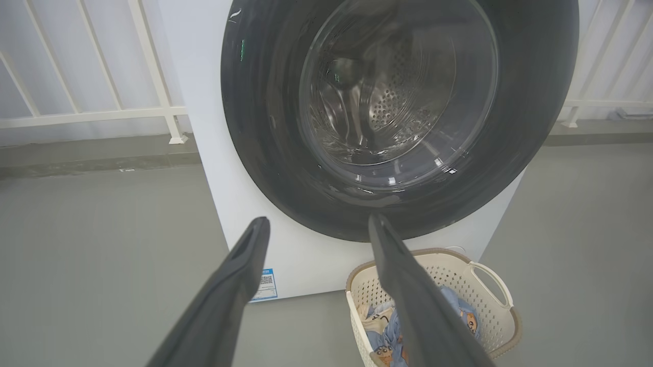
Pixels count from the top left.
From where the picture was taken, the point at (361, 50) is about 14in away.
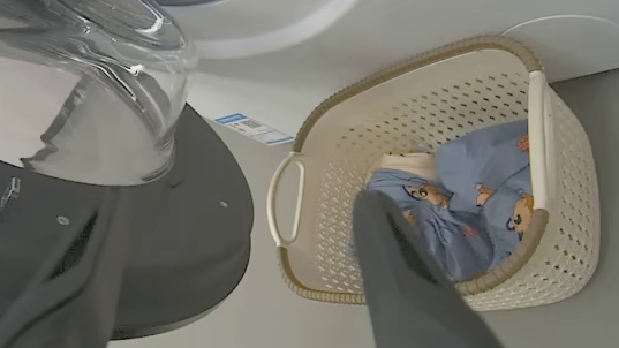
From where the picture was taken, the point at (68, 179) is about 12in away.
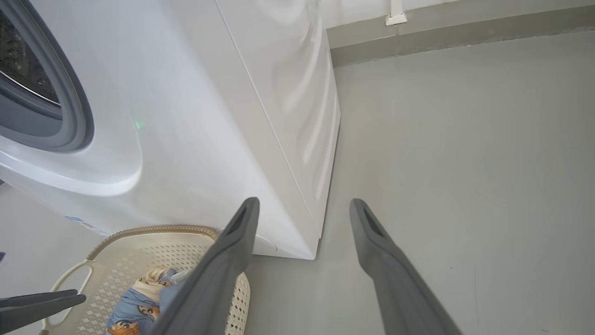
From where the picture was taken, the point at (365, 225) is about 3in away.
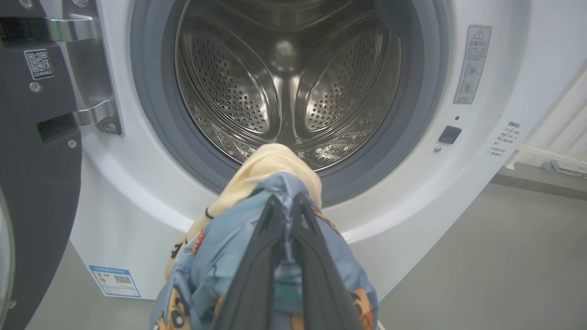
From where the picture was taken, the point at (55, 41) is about 6in away.
